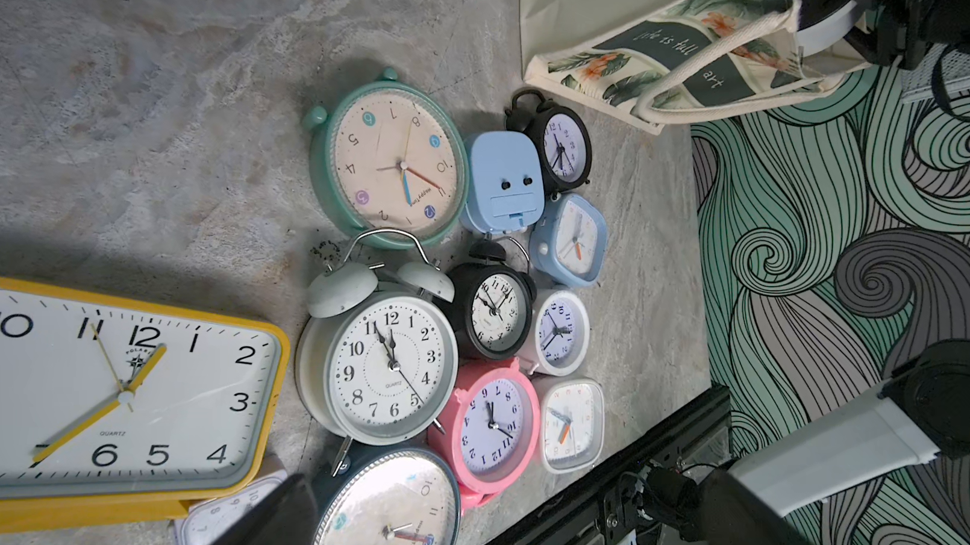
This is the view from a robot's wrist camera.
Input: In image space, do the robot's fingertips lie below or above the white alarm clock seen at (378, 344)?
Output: Below
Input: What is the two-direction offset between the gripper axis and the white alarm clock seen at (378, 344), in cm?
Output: left by 9.6, down by 10.1
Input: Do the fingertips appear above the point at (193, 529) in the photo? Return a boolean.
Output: True
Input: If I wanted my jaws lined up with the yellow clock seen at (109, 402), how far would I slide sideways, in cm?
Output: left by 21.4
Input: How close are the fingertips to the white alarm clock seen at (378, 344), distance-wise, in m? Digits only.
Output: 0.224
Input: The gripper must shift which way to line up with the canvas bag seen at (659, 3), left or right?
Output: right
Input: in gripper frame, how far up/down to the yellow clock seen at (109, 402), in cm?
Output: down by 7.5
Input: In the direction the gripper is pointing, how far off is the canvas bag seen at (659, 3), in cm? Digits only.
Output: 33.3
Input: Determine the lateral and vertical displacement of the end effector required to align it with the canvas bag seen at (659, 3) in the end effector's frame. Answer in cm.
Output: right by 12.7, up by 11.2
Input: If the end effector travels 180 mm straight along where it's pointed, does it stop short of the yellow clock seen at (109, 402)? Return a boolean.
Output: False
